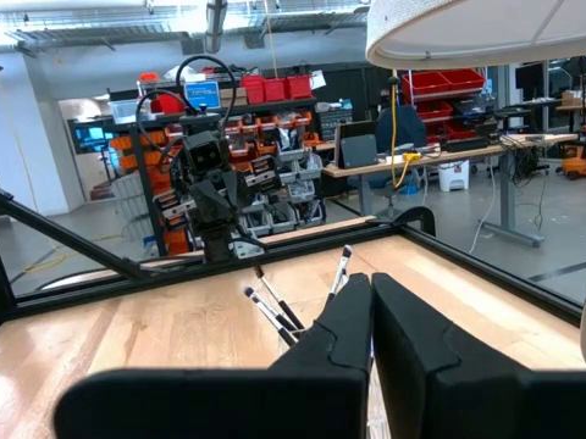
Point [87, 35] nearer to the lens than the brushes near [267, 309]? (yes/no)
no

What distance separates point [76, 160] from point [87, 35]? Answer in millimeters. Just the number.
1469

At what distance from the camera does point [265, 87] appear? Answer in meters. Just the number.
2.252

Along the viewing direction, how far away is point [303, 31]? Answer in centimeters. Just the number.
505.8

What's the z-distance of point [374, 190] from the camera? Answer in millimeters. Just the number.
3263

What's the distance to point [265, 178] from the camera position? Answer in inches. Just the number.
24.4

